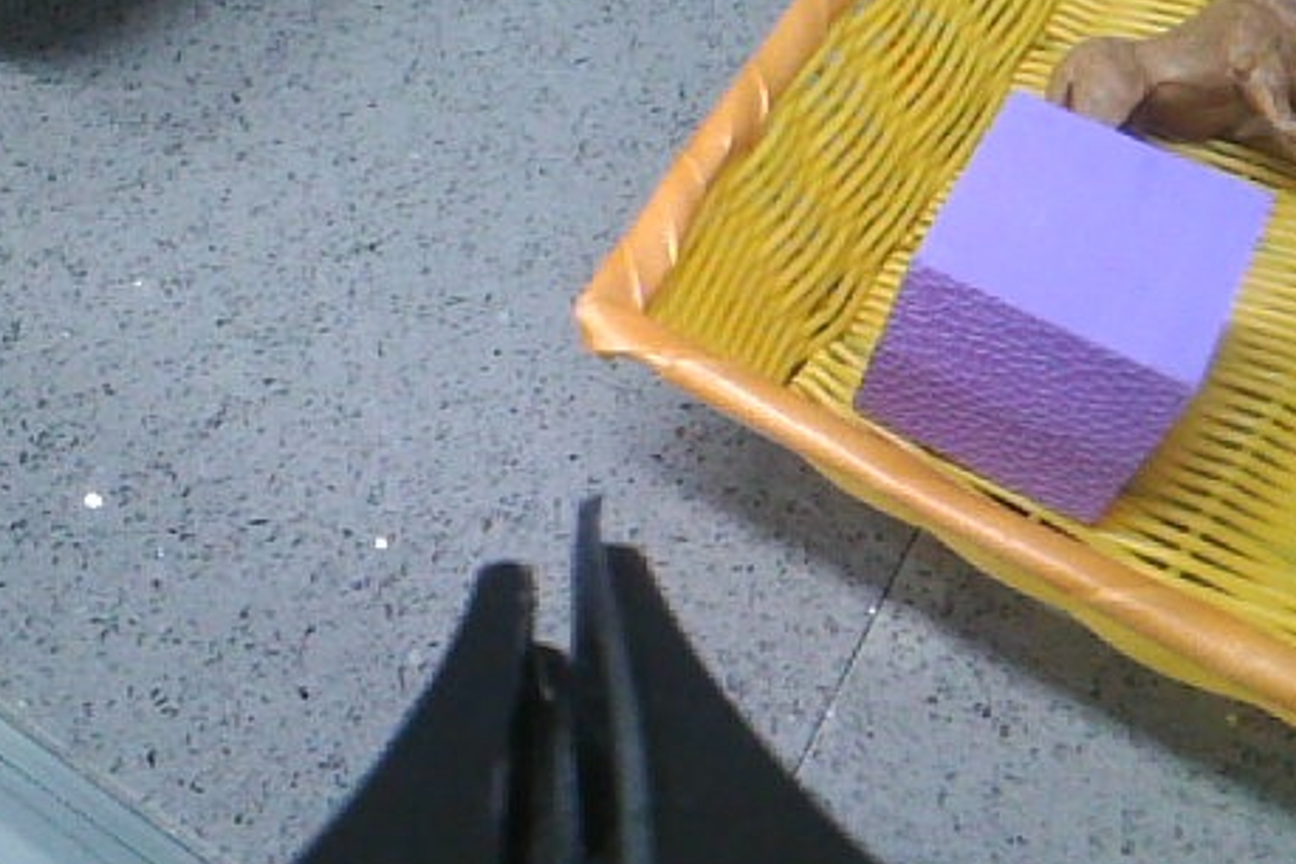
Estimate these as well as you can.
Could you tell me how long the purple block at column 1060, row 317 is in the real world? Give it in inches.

3.2 in

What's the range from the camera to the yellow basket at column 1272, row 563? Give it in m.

0.316 m

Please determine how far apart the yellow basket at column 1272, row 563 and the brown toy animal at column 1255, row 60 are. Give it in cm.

13.7 cm

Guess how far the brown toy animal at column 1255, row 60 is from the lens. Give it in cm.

37.3 cm

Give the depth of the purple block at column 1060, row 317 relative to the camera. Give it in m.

0.281 m

